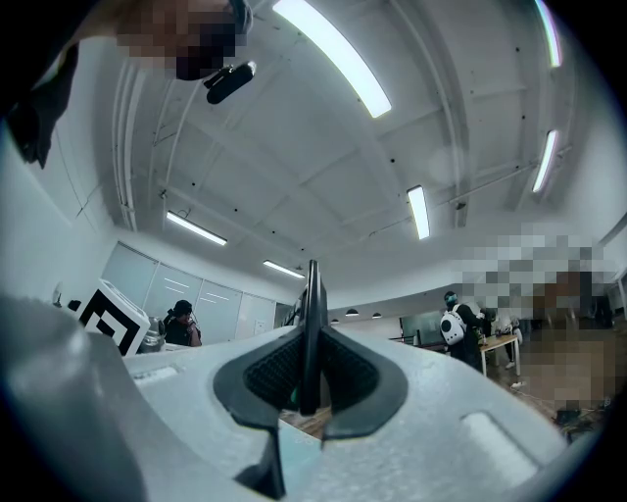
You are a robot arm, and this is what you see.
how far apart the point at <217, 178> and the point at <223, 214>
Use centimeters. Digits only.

77.4

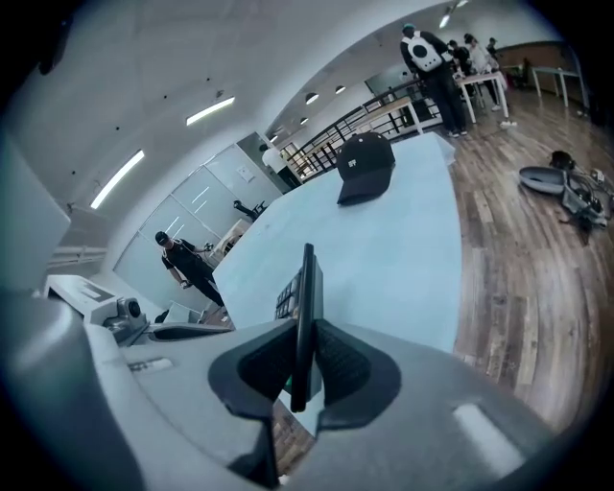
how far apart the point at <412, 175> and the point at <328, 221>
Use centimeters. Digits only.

23.2

